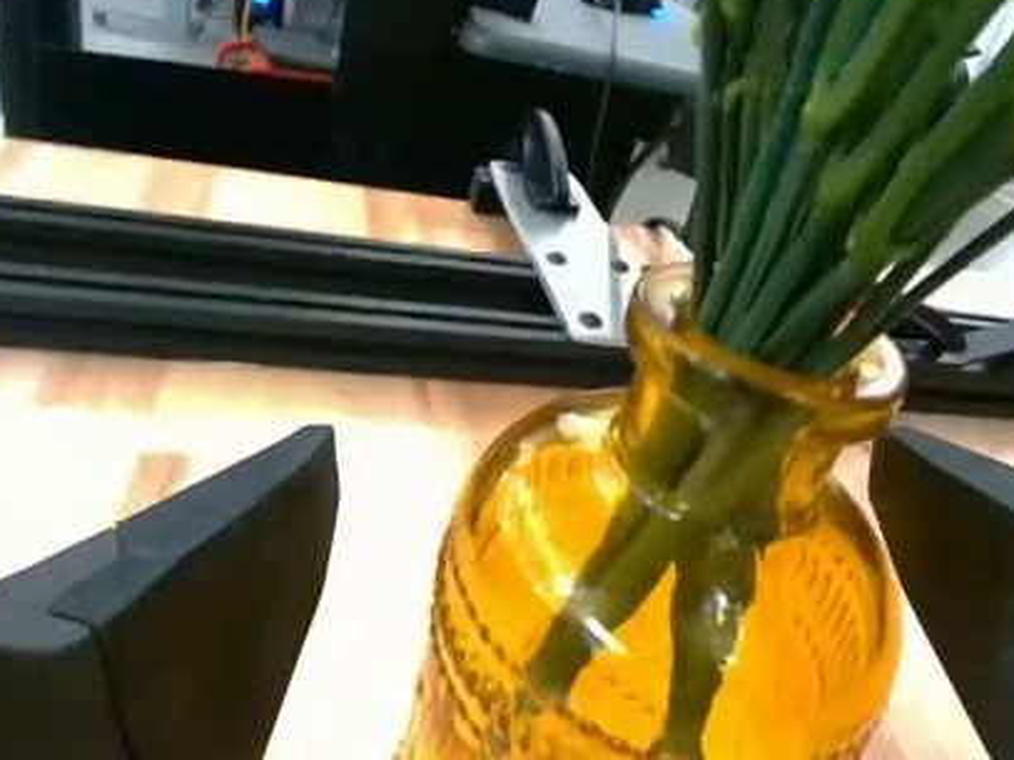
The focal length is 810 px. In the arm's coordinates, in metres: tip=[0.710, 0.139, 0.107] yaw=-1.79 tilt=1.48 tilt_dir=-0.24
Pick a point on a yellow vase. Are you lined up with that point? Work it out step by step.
Yellow vase: at (668, 589)
Where the gripper would land, going straight down: below the image
Error right in the image ≈ 0.003 m
Error up in the image ≈ -0.026 m (as if seen from straight overhead; perspective puts the point's pixel above the landing spot)
Image right, in the arm's axes = (cos(yaw), sin(yaw)) = (cos(-1.79), sin(-1.79)) = (-0.217, -0.976)
Image up, in the arm's axes = (-sin(yaw), cos(yaw)) = (0.976, -0.217)
Move = error right × image right + error up × image up = 0.003 × (-0.217, -0.976) + (-0.026) × (0.976, -0.217) = (-0.026, 0.003) m
New position = tip + move = (0.710, 0.139) + (-0.026, 0.003) = (0.684, 0.142) m
Length of the move = √((-0.026)² + 0.003²) = 0.026 m
Lined up (within 0.02 m)? 0.026 ≥ 0.02, so no
